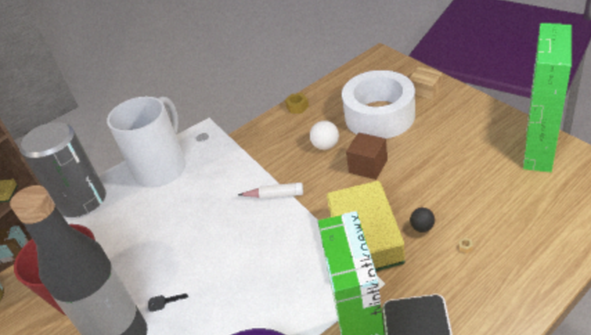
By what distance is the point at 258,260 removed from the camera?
2.523ft

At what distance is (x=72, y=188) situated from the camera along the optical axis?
84.0cm

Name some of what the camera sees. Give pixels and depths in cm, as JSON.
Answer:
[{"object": "mug", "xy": [148, 143], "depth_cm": 84.3}, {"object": "box", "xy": [355, 296], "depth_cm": 52.3}, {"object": "sponge", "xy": [373, 222], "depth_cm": 72.9}, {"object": "marker", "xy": [276, 191], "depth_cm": 83.1}]

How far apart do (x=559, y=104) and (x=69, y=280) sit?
1.892ft

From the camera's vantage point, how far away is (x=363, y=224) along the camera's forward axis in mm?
729

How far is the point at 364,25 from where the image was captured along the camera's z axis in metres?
2.641

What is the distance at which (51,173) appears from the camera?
81.6 centimetres

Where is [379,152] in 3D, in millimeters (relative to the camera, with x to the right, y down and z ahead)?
(118, -20, 823)

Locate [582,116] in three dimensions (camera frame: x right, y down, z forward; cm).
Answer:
(100.9, -17.7, 199.9)

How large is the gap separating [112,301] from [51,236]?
0.348 feet

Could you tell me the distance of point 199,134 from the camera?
965mm

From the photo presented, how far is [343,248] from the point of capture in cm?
54.4

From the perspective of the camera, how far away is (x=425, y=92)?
939 mm
